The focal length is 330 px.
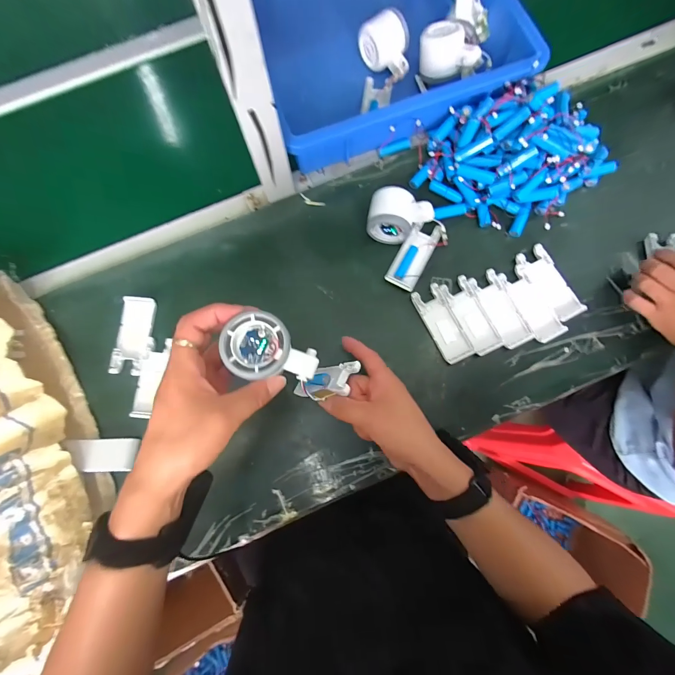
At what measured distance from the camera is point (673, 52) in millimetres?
535

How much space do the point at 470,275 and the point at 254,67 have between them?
1.113ft

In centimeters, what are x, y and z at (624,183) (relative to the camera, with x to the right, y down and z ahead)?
(42.5, -22.8, 48.7)

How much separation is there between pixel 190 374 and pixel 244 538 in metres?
0.264

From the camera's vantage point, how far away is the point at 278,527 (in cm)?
40.5

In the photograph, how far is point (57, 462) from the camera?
15.82 inches

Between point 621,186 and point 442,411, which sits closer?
point 442,411

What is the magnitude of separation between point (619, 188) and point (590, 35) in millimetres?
1169

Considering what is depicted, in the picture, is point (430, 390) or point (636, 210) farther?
point (636, 210)

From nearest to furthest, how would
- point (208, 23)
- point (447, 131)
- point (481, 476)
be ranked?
point (208, 23) → point (481, 476) → point (447, 131)

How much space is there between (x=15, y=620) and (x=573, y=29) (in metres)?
2.028

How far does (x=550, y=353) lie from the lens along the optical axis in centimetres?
43.4

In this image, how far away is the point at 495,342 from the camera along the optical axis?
16.95 inches

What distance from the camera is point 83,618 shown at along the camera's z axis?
0.770 feet

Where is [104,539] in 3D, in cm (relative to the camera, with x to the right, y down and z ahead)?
(-16.9, 14.6, 23.8)

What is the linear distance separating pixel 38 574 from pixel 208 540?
17.7 centimetres

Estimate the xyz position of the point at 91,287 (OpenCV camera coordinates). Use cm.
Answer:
(-35.1, -7.2, 46.9)

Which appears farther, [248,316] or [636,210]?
[636,210]

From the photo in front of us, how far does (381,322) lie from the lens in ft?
1.440

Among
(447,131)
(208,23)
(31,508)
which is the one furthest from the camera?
(447,131)

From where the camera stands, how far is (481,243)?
47.1 centimetres

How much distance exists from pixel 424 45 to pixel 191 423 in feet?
1.907
